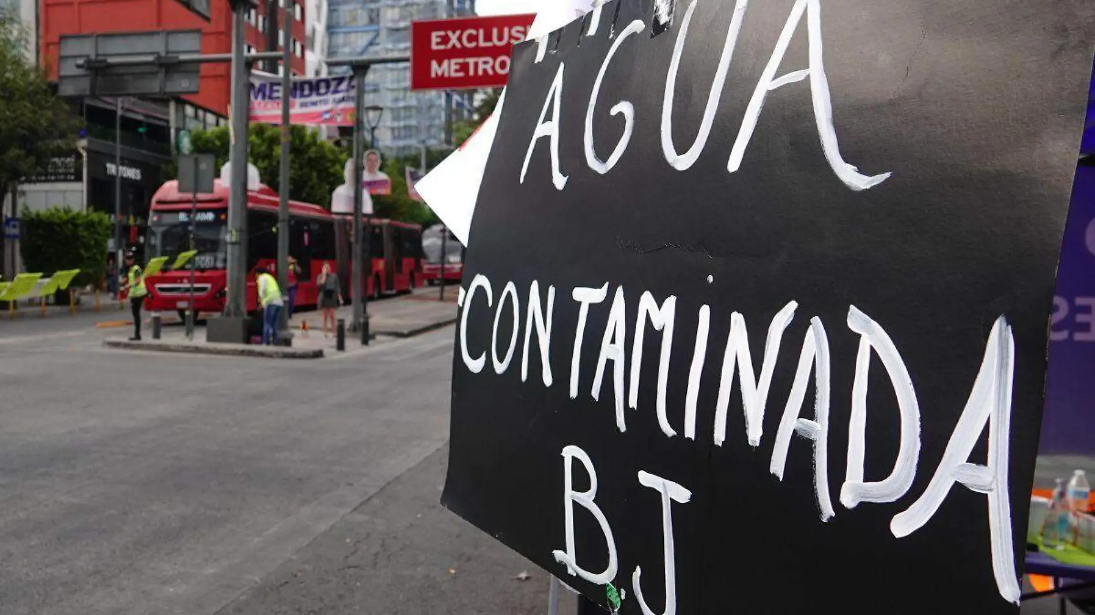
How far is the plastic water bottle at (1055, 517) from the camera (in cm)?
264.1
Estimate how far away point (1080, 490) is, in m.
2.840
